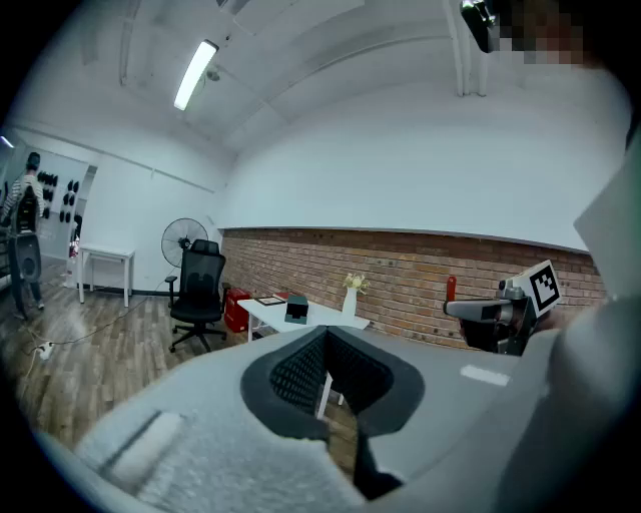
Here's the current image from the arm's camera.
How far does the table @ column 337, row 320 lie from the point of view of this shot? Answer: 3.3 feet
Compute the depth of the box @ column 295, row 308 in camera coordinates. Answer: 3.4 feet
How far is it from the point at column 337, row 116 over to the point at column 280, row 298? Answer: 6.7 feet
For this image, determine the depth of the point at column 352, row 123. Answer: 4.1 feet
